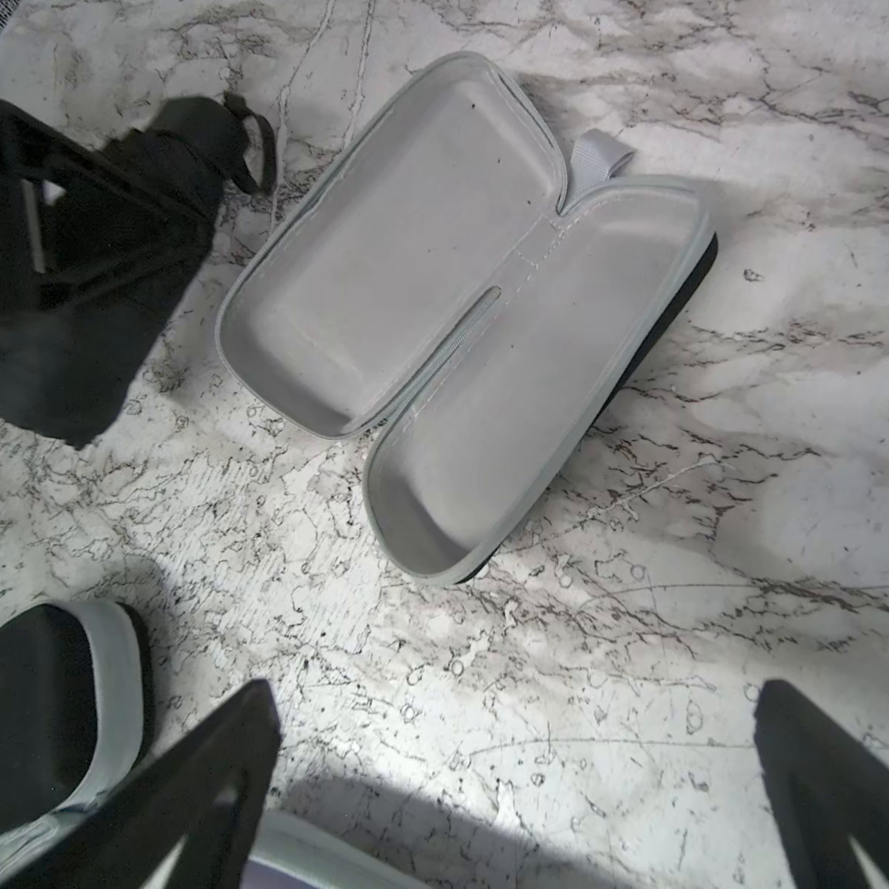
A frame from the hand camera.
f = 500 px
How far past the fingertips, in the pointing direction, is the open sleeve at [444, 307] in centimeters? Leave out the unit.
18.2

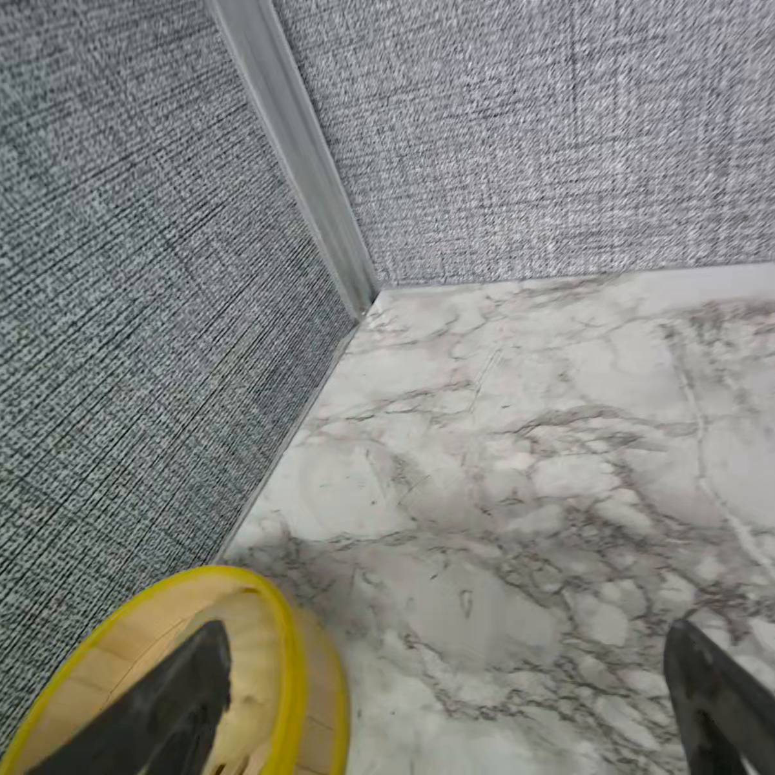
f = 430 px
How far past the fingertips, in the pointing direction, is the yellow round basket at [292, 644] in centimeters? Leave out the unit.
7.4

